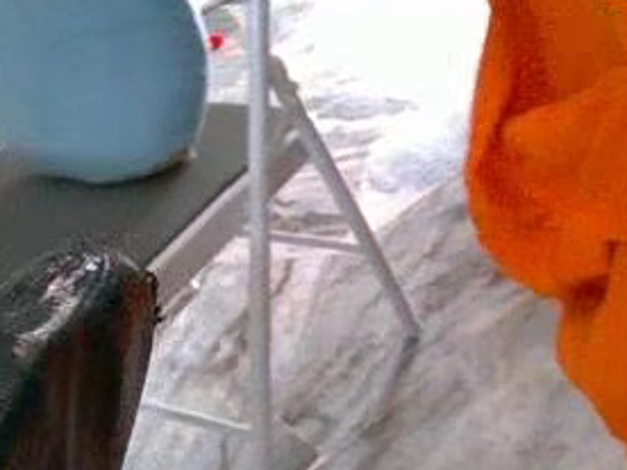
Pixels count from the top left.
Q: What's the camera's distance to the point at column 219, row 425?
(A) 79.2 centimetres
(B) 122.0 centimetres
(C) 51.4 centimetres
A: B
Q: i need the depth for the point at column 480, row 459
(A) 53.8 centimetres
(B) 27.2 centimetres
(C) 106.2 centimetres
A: C
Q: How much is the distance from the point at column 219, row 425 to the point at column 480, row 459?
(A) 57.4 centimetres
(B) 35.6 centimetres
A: B
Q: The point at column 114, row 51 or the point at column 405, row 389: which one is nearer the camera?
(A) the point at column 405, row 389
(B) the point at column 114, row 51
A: B
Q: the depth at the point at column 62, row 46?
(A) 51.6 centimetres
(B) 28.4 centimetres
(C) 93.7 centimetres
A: C
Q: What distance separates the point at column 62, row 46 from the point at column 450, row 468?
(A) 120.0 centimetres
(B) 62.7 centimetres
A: B
